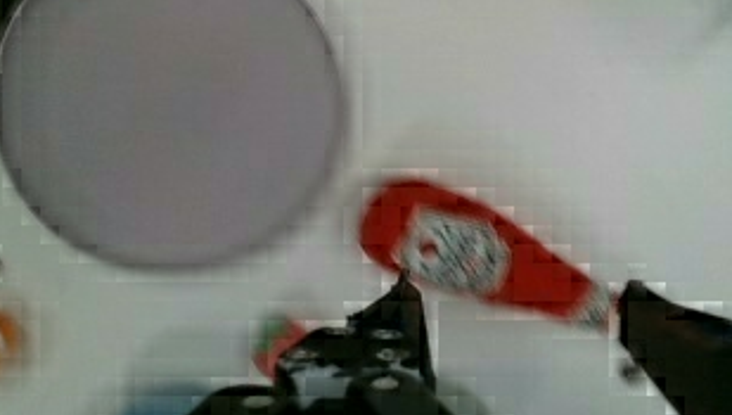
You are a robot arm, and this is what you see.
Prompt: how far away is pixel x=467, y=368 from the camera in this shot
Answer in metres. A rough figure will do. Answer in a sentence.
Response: Looking through the camera, pixel x=467, y=368 is about 0.55 m away.

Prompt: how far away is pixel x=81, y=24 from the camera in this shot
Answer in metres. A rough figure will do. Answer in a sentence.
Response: The range from the camera to pixel x=81, y=24 is 0.52 m.

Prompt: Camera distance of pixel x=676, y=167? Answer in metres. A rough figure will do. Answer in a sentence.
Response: The distance between the lens and pixel x=676, y=167 is 0.55 m.

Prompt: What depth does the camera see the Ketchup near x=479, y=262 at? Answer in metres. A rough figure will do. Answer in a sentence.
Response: The distance from the camera to the Ketchup near x=479, y=262 comes out to 0.52 m.

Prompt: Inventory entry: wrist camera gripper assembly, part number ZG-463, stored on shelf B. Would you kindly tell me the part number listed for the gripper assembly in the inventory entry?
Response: The part number listed is ZG-463.

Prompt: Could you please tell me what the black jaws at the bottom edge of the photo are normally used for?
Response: They are normally used for gripping and picking up objects.

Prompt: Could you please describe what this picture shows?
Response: A blurry view shows a red bottle-shaped object with a pale patterned label lying on a white surface between black gripper jaws, with a large round grey object at the upper left and a small red and green item near the bottom.

